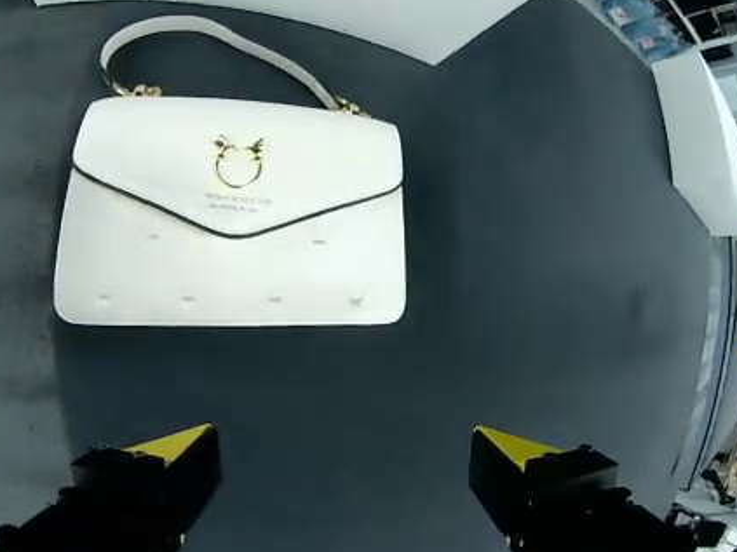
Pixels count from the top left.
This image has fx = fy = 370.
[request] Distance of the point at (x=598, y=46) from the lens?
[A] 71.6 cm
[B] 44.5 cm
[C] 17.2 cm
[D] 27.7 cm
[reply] B
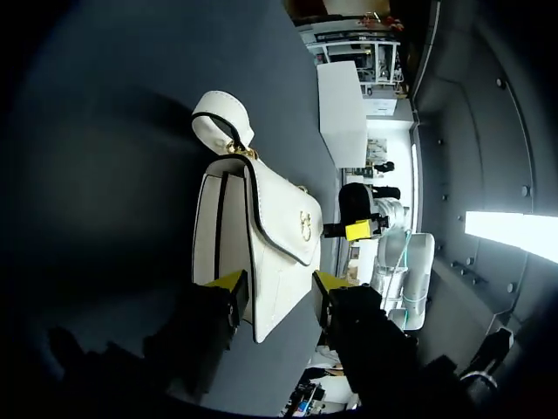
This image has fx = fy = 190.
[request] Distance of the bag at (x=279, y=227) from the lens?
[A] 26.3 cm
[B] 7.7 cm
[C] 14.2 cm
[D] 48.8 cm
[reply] C
